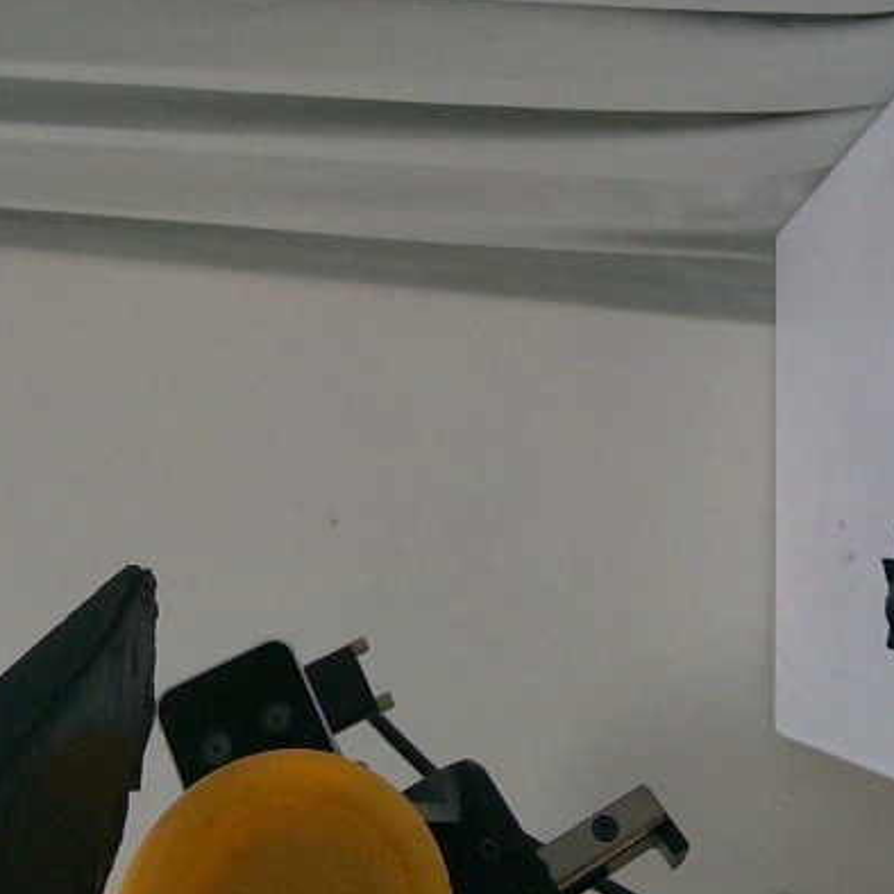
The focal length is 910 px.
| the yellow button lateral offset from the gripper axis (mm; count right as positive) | -22 |
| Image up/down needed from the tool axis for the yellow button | down |
